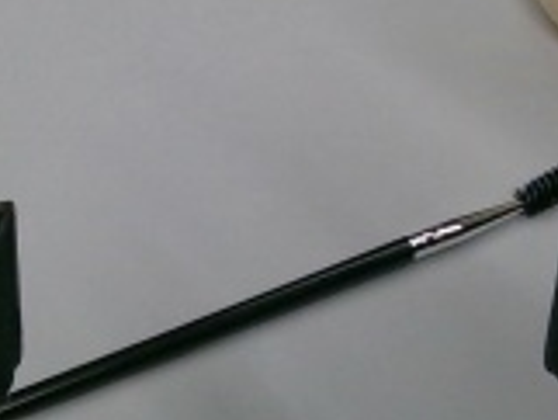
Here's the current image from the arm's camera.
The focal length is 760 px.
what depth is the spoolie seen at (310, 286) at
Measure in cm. Approximately 17.3 cm
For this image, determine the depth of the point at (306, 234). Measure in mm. Approximately 185 mm
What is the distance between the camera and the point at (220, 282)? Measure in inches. Approximately 7.0 in
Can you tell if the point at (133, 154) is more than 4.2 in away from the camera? Yes
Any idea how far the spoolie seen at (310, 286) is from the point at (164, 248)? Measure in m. Approximately 0.038 m
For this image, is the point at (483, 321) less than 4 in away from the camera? No
